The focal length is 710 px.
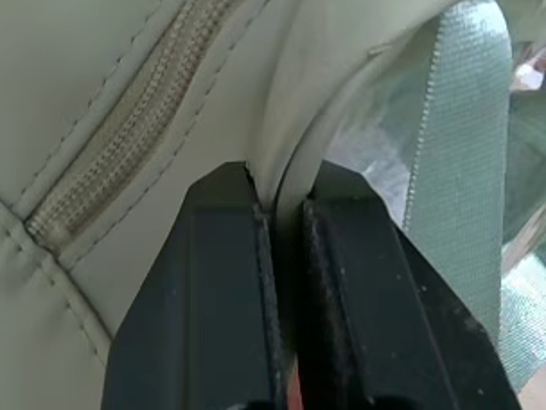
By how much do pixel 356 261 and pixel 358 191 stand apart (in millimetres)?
13

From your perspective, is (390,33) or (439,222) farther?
(439,222)

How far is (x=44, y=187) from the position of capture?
117 millimetres

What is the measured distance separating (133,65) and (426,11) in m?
0.047

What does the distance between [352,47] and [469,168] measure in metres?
0.040

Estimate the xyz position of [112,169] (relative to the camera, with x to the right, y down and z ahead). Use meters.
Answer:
(-0.026, -0.006, 0.112)

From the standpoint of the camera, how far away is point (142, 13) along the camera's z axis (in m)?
0.110

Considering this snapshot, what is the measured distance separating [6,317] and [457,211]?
7.8 centimetres

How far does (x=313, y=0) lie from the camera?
96 millimetres

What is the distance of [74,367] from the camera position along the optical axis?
113 millimetres

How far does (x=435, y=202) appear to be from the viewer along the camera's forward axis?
11.6cm

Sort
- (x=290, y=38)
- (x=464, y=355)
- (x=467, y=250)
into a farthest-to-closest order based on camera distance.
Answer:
(x=467, y=250), (x=290, y=38), (x=464, y=355)

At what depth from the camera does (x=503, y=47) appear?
0.354 ft

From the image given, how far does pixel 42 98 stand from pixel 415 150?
0.205 ft

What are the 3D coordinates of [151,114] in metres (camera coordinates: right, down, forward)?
(-0.019, -0.014, 0.109)

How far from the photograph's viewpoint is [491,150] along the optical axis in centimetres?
11.9

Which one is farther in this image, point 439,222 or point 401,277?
point 439,222

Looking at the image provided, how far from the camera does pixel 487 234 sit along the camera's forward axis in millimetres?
125

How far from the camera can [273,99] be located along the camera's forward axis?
0.095 metres

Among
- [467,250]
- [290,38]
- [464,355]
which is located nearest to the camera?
[464,355]

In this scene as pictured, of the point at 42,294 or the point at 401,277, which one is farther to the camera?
the point at 42,294

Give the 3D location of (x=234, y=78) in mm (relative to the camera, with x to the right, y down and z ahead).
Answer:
(-6, -19, 104)
